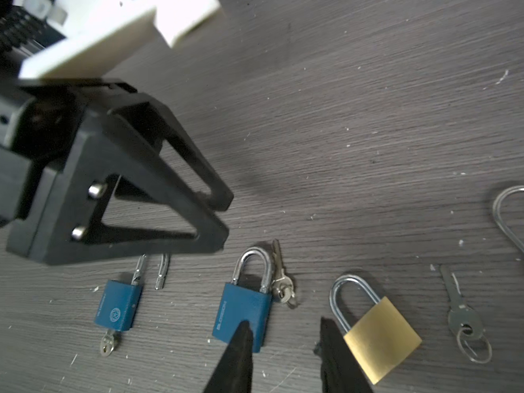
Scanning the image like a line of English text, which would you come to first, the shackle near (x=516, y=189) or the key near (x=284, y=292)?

the key

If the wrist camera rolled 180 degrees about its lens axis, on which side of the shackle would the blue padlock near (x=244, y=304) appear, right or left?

right

